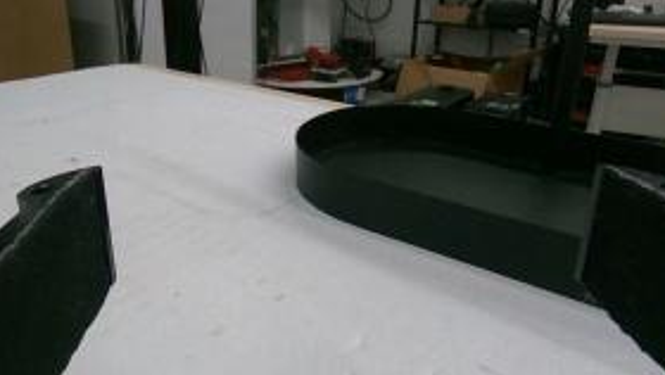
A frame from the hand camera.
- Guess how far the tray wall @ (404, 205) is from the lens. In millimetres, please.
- The camera is 262 mm from the tray wall @ (404, 205).
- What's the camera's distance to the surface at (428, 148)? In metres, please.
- Close to 0.400 m.
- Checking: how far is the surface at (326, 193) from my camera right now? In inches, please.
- 11.5 in from the camera.
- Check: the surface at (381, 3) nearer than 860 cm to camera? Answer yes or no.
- Yes.
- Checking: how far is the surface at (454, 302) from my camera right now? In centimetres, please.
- Somewhere near 22.7 cm.
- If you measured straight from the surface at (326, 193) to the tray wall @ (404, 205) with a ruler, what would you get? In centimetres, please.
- 4.9 cm or so.
